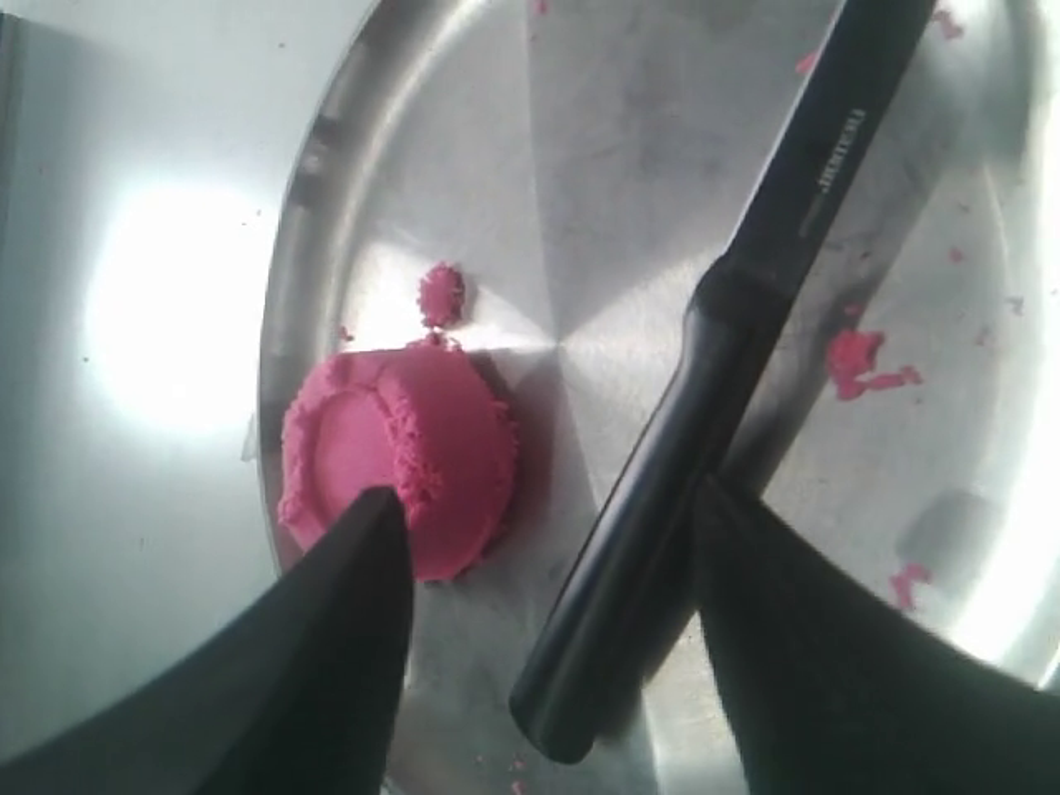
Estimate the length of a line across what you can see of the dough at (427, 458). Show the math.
True size ≈ 6.9 cm
Edge pixels: (283, 450), (513, 464)
Size in pixels = √((513 - 283)² + (464 - 450)²) = 230 px
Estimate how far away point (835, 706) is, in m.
0.070
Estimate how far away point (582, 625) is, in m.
0.185
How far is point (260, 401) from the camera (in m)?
0.297
